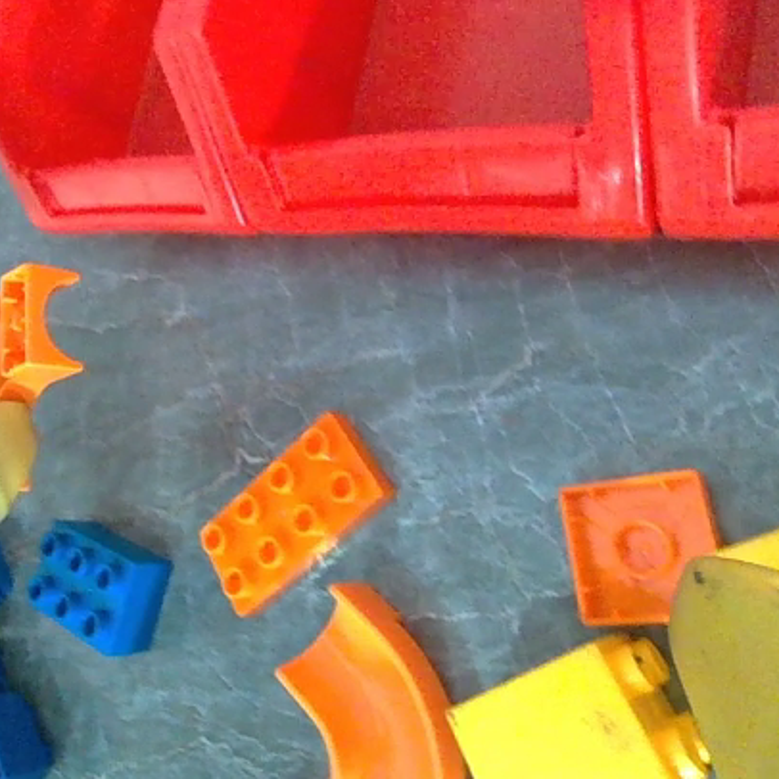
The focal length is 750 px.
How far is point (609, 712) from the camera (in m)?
0.149
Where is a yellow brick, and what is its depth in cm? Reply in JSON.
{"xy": [565, 731], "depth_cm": 15.3}
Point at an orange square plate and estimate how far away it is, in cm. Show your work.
Location: (641, 540)
Edges: (571, 562), (718, 538)
Apparent span = sqrt((718 - 571)^2 + (562 - 538)^2) = 149 px
True span ≈ 3.2 cm
Distance = focal length * true span / apparent span = 750 * 3.2 / 149 = 16.1 cm
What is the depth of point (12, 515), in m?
0.324
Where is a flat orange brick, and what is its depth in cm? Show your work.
Location: (296, 528)
Edges: (219, 579), (365, 448)
Apparent span = sqrt((365 - 219)^2 + (579 - 448)^2) = 196 px
True span ≈ 6.2 cm
Distance = focal length * true span / apparent span = 750 * 6.2 / 196 = 23.7 cm
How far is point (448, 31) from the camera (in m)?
0.251
